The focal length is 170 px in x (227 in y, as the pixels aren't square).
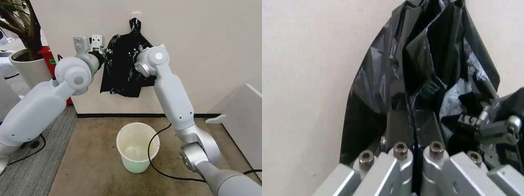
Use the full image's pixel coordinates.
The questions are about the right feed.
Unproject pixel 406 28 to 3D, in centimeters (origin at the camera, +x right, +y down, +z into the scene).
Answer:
(1.2, -4.6, 15.0)

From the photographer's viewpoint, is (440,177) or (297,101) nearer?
(440,177)

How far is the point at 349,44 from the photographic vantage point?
0.28 meters

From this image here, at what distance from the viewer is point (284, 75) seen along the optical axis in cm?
26.7

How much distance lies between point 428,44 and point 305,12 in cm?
20.2

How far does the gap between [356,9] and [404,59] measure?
15.8cm

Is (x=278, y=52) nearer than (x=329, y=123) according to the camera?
Yes

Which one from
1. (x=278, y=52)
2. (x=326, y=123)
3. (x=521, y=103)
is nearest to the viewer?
(x=521, y=103)

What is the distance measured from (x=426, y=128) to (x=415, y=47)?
54 mm

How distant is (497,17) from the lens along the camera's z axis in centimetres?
33.6

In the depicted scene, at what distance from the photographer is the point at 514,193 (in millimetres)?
66

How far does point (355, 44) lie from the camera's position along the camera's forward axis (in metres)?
0.28

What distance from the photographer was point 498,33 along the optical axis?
13.75 inches

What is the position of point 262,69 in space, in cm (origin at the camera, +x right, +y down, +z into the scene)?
(-20.0, -3.2, 25.6)

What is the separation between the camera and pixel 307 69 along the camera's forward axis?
273 millimetres

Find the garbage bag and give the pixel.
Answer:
[435, 57]

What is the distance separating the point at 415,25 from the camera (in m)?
0.15

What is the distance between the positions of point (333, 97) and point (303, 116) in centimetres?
5.8
